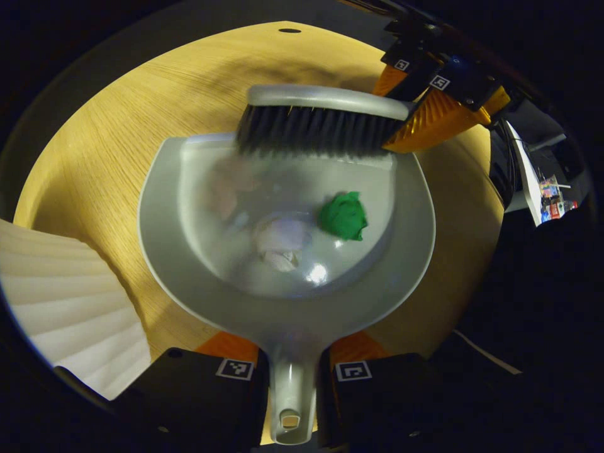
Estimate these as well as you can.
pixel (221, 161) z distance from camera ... 5.5 inches
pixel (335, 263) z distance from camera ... 5.8 inches
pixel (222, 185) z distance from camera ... 5.5 inches
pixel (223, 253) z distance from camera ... 5.5 inches
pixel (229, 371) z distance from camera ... 2.2 inches
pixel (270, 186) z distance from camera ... 5.7 inches
